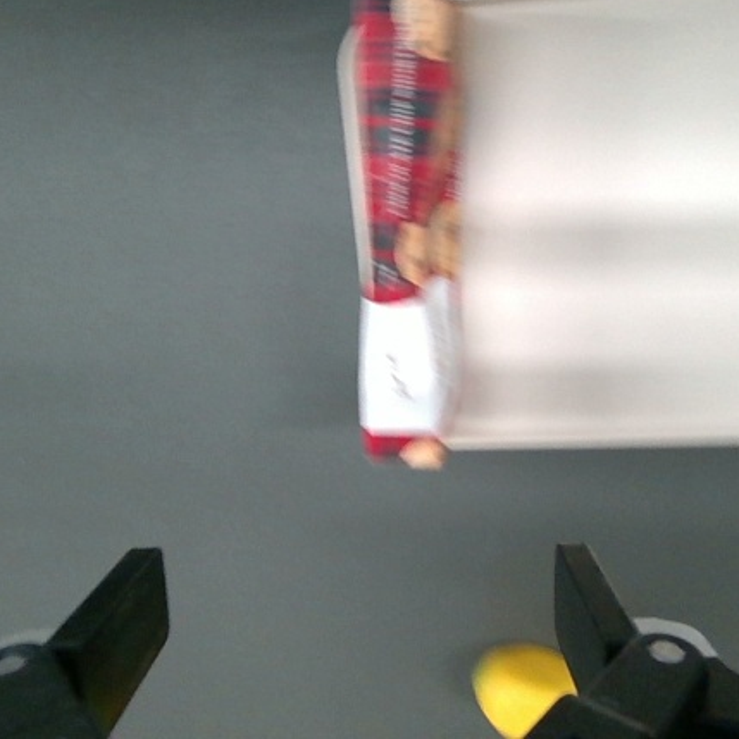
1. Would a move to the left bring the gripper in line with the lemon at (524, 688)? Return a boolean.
False
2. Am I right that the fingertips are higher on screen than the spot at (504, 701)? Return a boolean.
True.
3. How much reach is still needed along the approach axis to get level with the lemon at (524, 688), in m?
0.256m.
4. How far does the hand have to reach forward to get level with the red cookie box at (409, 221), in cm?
18.1cm.
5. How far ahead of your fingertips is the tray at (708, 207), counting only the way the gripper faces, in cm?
21.6cm.
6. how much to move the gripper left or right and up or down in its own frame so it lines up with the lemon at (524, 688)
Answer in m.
Right 0.096m / down 0.235m.
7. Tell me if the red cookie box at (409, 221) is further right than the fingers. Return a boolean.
True
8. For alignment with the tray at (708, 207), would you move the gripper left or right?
Right.
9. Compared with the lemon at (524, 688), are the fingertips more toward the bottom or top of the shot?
Top.
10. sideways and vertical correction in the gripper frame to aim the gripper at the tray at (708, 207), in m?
Right 0.179m / up 0.087m.
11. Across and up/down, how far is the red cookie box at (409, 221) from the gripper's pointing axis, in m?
Right 0.015m / up 0.079m.
